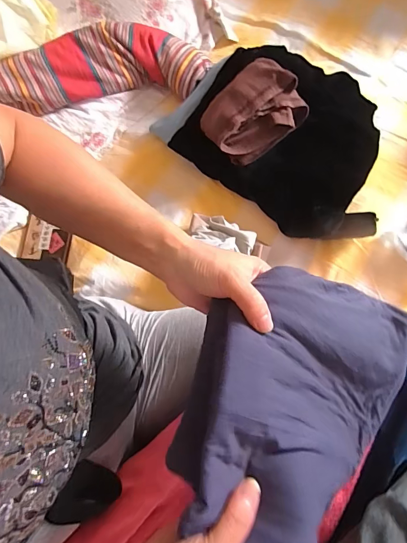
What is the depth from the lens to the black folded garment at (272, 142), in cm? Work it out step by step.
Edge pixels: (167, 142), (378, 142)
Physical size across the view ≈ 35.0 cm
Apparent size = 378 − 167 = 211 px
Focal length ≈ 350 px
Depth = focal length × physical size / apparent size = 350 × 35.0 / 211 = 58.1 cm
